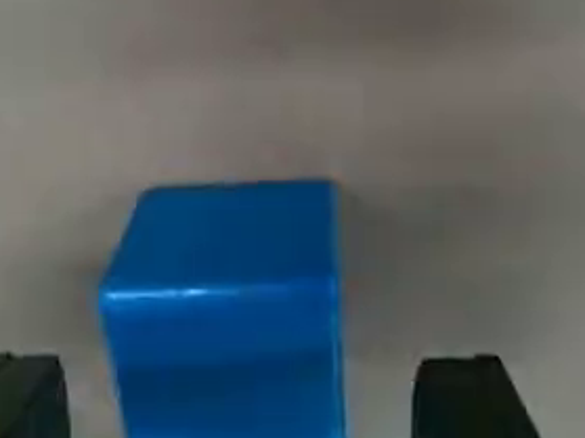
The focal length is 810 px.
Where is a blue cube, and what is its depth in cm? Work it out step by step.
Pixel: (219, 290)
Endpoints: (106, 329), (339, 320)
Apparent size = √((339 − 106)² + (329 − 320)²) = 233 px
Physical size ≈ 4.8 cm
Depth = focal length × physical size / apparent size = 810 × 4.8 / 233 = 16.7 cm
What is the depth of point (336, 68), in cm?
19.8
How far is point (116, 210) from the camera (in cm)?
21.4
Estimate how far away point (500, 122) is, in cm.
20.3
